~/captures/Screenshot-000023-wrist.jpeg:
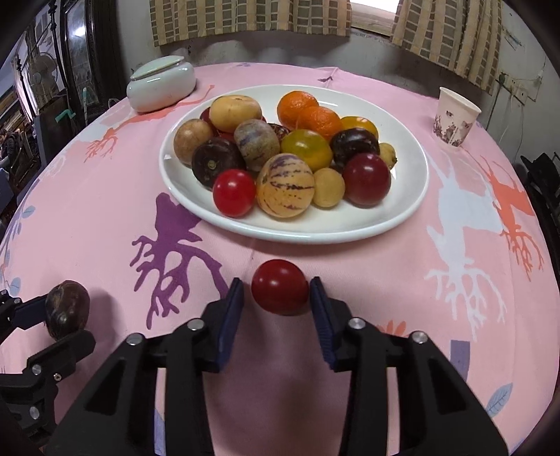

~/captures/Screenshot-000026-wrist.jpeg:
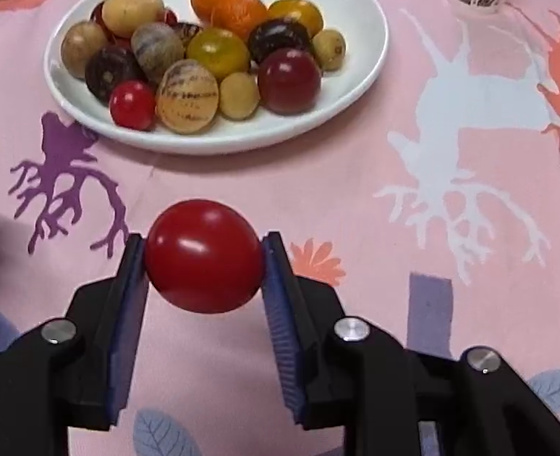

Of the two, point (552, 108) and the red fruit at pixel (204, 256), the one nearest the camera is the red fruit at pixel (204, 256).
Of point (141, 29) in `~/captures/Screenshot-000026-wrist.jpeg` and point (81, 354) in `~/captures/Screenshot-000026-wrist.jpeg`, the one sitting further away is point (141, 29) in `~/captures/Screenshot-000026-wrist.jpeg`.
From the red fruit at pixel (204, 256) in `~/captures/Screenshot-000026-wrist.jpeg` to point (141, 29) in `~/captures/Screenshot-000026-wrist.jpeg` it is 0.20 m.
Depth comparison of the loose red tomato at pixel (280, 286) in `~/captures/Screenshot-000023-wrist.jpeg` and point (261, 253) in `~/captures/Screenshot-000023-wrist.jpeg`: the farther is point (261, 253) in `~/captures/Screenshot-000023-wrist.jpeg`.
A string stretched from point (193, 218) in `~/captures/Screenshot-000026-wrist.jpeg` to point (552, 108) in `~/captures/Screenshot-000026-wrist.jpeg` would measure 0.29 m.
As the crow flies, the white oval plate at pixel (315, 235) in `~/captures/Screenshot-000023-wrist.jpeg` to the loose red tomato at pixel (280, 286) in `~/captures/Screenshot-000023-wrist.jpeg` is 0.03 m.
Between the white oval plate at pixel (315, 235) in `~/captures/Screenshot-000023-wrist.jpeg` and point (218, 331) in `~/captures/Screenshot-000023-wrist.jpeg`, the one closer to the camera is point (218, 331) in `~/captures/Screenshot-000023-wrist.jpeg`.
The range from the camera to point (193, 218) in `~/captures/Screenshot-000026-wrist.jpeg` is 0.11 m.
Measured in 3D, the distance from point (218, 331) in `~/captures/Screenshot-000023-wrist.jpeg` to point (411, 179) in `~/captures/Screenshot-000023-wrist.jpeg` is 0.18 m.
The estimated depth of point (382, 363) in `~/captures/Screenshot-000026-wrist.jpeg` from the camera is 0.08 m.
